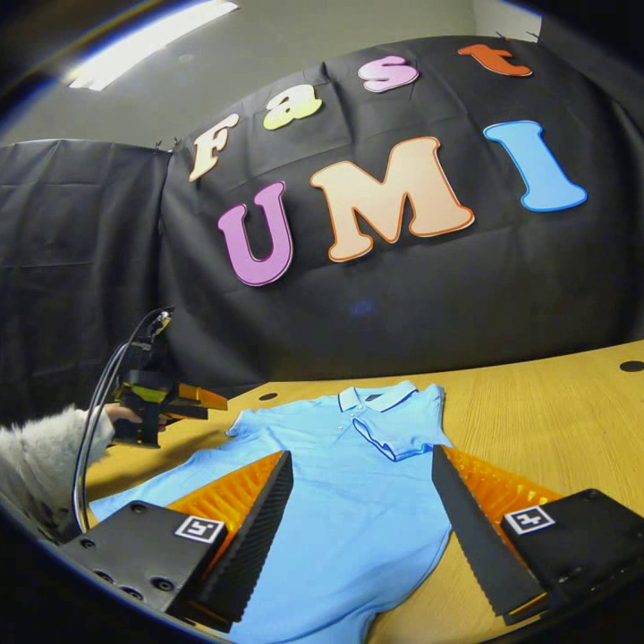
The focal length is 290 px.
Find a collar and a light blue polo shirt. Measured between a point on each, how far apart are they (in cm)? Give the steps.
Collar: pixel (352, 394), depth ≈ 59.4 cm
Light blue polo shirt: pixel (364, 529), depth ≈ 21.1 cm
Gap in the image plane ≈ 6.2 cm
Depth gap = 59.4 - 21.1 = 38.3 cm
Straight-line distance = √(gap in the image plane² + depth gap²) = √(6.2² + 38.3²) = 38.8 cm
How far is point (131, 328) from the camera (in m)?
0.795
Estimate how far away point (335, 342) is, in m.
0.765
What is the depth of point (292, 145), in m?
0.680
